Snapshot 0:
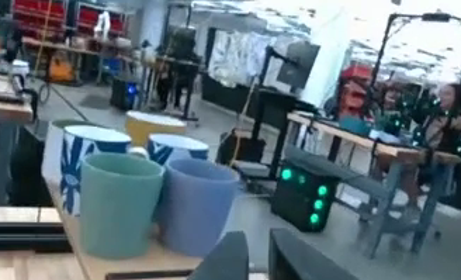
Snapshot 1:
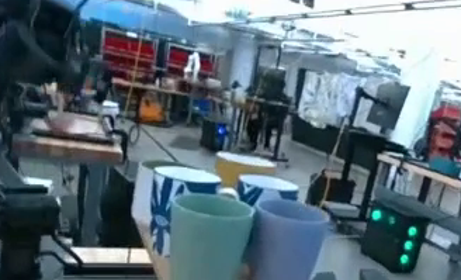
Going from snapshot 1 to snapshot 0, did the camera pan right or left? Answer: Right.
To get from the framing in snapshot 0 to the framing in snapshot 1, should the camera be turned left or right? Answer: Left.
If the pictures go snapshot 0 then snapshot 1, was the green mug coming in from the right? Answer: No.
